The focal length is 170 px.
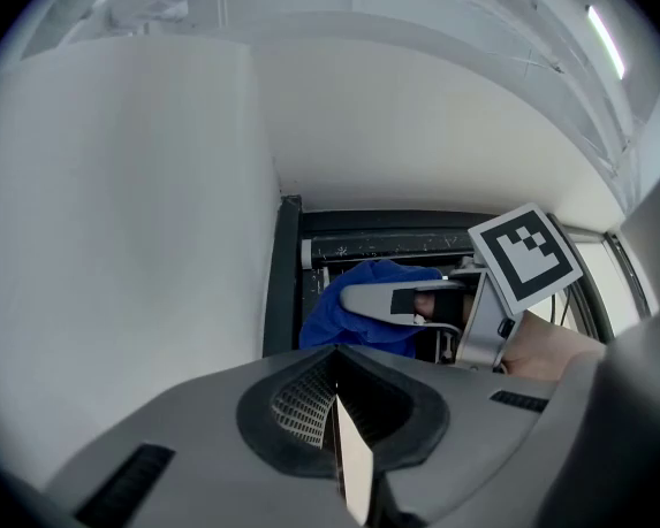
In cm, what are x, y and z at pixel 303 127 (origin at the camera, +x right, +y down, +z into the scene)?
(-4.1, -20.2, 21.5)

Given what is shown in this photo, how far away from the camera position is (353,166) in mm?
277

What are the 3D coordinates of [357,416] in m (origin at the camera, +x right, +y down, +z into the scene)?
(0.016, 0.091, 0.084)

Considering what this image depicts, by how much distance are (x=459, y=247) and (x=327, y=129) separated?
30.5 cm

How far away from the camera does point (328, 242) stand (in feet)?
0.94

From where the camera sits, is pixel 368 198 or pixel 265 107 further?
pixel 368 198

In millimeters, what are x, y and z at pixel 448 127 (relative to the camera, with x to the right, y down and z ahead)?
(192, -224, 202)

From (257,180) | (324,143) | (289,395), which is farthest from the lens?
(324,143)

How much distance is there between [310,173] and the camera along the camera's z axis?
0.939ft

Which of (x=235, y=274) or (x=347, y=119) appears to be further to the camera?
(x=347, y=119)

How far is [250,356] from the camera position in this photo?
0.17 metres

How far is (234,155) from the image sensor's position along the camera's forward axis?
0.458 feet

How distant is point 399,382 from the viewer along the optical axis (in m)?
0.06

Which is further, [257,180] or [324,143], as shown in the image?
[324,143]

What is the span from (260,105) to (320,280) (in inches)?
10.78

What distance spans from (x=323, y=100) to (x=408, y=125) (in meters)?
0.14

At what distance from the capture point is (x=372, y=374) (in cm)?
7.2

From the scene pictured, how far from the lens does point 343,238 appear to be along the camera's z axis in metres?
0.29

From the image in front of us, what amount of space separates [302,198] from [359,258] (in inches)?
6.78

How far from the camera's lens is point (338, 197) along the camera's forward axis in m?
0.34

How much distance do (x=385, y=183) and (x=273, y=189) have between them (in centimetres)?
20.8

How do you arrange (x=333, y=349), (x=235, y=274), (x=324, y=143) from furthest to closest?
(x=324, y=143), (x=235, y=274), (x=333, y=349)

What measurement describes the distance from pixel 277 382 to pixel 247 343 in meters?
0.13
